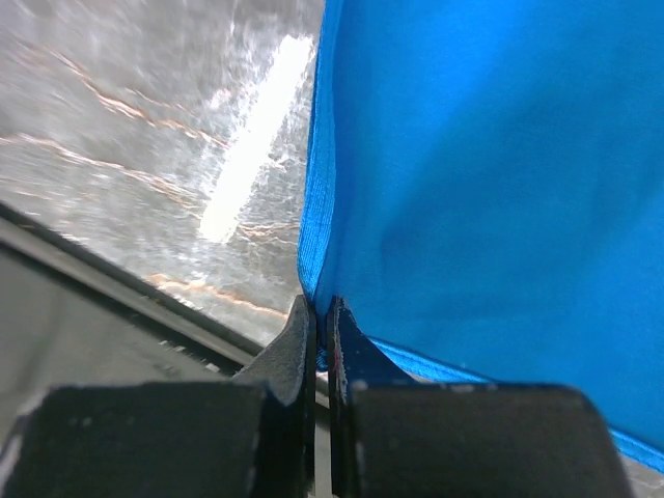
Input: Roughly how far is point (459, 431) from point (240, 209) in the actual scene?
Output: 0.140m.
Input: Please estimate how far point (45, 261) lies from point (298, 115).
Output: 0.134m.
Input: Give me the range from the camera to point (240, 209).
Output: 0.161m.
